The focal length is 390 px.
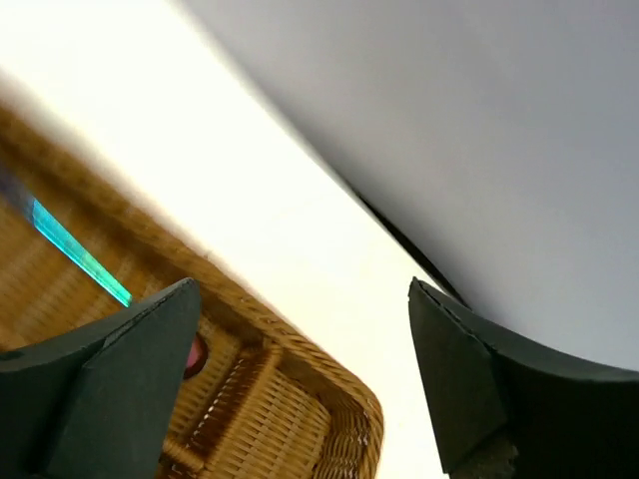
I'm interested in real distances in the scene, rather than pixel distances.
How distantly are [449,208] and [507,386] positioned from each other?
377mm

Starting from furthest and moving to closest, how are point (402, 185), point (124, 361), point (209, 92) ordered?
point (402, 185)
point (209, 92)
point (124, 361)

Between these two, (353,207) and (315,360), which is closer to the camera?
(315,360)

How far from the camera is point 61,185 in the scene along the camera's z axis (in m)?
0.247

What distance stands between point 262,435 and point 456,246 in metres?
0.304

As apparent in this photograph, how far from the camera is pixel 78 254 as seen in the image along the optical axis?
0.904ft

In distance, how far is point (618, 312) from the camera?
43.9 centimetres

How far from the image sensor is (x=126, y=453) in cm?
9.4

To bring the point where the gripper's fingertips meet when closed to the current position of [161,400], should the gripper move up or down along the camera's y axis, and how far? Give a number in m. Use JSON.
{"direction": "down", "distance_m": 0.029}

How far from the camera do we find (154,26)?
37.0cm

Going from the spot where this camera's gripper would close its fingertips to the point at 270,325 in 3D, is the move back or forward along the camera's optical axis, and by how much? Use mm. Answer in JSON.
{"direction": "forward", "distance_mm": 139}

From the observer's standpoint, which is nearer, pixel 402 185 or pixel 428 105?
pixel 428 105

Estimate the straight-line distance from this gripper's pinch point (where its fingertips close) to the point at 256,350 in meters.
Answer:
0.170

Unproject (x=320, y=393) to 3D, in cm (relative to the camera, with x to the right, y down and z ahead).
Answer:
(0.1, 12.6, 33.1)

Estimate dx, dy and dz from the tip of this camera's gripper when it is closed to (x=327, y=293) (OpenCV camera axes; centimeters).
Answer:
(1.5, 3.3, 25.0)

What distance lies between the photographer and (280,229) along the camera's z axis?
388 millimetres

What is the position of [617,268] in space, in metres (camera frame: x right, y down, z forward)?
(0.303, 0.024, 0.394)

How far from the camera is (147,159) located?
0.332 meters

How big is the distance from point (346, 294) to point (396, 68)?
0.222 metres

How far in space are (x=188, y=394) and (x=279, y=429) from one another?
85 millimetres

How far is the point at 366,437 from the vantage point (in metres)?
0.313

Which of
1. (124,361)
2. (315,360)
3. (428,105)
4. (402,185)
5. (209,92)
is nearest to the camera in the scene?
(124,361)

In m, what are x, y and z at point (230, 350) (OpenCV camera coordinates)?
(-0.072, 0.085, 0.315)

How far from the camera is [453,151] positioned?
1.215 ft

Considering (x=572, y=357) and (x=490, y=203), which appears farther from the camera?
(x=490, y=203)

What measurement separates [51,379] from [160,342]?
46 mm

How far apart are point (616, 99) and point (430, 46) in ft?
0.459
